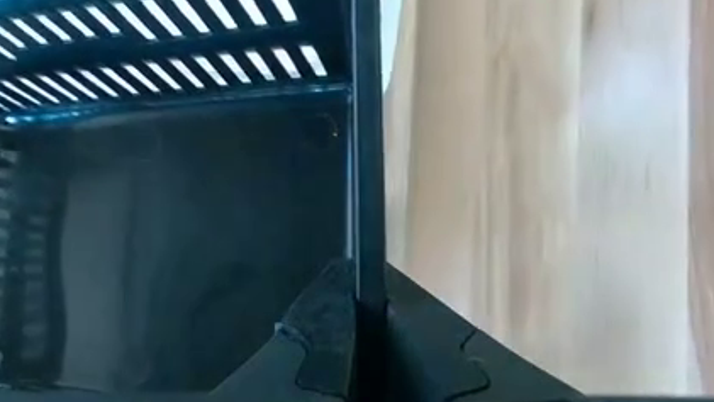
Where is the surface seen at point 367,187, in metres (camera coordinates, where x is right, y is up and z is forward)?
(0.002, 0.002, 0.096)

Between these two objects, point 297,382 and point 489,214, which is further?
point 489,214

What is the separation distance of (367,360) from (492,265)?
17.8cm

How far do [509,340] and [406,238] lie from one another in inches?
2.58

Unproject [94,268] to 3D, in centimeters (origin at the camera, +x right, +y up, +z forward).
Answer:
(-9.1, -2.3, 18.3)

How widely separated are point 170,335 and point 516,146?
0.580 ft

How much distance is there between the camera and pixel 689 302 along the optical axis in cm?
23.7

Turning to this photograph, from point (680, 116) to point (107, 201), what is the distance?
240mm

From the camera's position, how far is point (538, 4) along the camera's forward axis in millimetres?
271

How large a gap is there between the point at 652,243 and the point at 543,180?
51 mm

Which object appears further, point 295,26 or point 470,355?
point 295,26

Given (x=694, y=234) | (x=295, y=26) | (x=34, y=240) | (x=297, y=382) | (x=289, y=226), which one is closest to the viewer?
(x=297, y=382)

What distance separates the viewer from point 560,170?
257mm

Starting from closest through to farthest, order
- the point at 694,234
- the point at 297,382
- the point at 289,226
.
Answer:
the point at 297,382 < the point at 289,226 < the point at 694,234

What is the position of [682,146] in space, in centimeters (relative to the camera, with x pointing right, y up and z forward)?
(14.0, 2.4, 24.6)

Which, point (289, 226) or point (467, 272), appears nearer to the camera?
point (289, 226)

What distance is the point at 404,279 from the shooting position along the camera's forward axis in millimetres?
95

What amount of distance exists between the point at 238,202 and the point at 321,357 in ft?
0.38

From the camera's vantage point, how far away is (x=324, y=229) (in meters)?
0.17

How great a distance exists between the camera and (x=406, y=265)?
0.884 ft

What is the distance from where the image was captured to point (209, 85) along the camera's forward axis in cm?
17.9

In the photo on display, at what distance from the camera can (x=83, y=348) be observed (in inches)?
7.06

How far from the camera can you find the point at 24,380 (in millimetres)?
183
